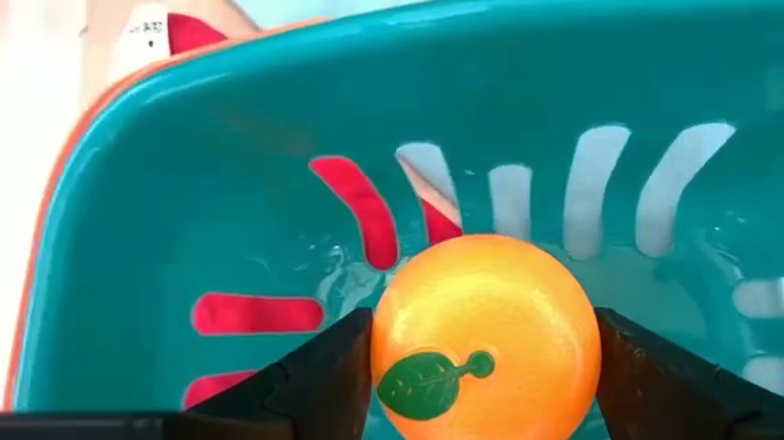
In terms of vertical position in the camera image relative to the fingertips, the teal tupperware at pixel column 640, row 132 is further up.
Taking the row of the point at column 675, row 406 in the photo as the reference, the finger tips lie above it.
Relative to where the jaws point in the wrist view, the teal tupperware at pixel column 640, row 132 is 45 mm up.
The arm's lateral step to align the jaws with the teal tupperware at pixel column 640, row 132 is 42 mm right.
